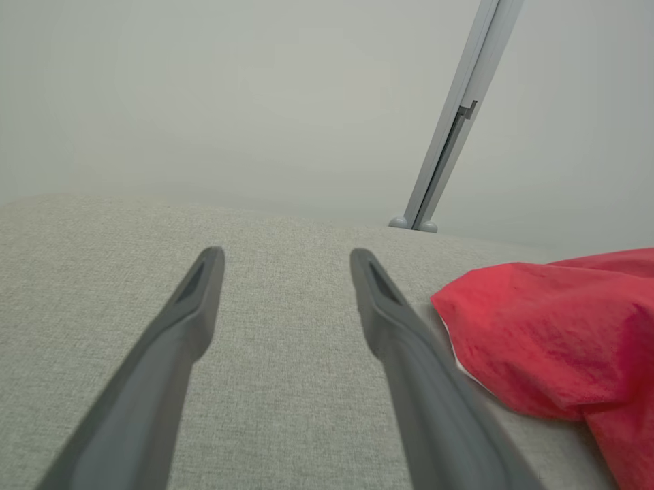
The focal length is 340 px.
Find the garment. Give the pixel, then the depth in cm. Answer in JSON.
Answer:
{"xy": [599, 327], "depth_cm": 20.5}

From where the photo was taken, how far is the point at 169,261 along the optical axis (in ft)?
0.99

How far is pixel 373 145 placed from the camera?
2.205 feet

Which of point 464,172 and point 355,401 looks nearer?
point 355,401

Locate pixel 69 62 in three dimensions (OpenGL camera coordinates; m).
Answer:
(-0.480, 0.342, -0.555)

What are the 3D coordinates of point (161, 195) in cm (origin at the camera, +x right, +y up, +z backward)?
(-37.1, 11.1, -71.3)

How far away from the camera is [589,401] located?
207 millimetres

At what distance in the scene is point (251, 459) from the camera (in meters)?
0.18

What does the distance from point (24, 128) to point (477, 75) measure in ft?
2.97

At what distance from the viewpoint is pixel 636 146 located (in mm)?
692

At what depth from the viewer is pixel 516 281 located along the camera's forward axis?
28.2 centimetres

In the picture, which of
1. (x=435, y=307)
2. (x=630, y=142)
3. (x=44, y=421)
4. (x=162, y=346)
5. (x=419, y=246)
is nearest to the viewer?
(x=162, y=346)

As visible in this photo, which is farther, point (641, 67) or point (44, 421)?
point (641, 67)

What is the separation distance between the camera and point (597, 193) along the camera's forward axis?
74.9cm

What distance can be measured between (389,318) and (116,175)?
2.578 feet

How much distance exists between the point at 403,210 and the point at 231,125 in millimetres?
410

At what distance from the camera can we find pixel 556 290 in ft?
0.82

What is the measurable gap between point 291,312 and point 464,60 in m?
0.57
